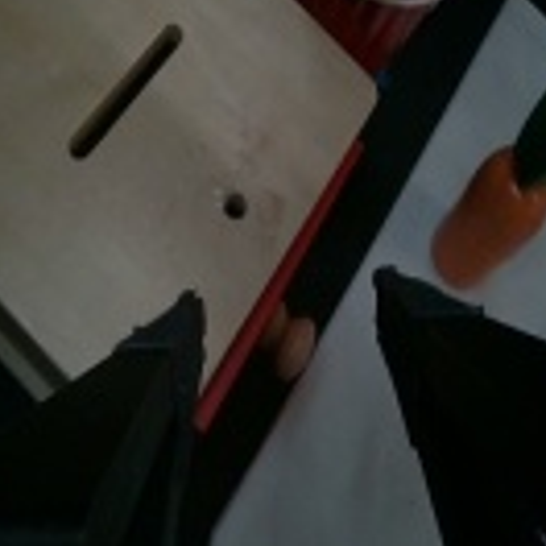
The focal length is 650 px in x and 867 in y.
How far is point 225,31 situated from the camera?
25.9cm

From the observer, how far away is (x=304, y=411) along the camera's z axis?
0.337m

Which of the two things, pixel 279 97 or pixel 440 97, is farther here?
pixel 440 97

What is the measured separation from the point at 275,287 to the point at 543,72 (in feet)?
0.988

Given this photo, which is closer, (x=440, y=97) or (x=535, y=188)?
(x=535, y=188)

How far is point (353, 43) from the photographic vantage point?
12.33 inches

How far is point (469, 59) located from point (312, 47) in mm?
216

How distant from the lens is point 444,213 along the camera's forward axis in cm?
39.9

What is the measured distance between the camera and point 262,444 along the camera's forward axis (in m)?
0.328

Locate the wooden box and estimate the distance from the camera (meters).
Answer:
(101, 109), 0.237 meters

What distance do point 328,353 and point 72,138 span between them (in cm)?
17.1

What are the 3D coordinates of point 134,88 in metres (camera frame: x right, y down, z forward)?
(-0.054, -0.054, 0.250)

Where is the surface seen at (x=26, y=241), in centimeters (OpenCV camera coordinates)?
(-8.2, -0.8, 21.6)

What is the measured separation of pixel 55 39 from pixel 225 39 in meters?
0.065

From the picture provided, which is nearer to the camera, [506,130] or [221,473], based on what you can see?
[221,473]

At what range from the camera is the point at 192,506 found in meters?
0.314

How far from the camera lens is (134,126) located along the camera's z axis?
237 millimetres

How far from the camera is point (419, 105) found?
423mm
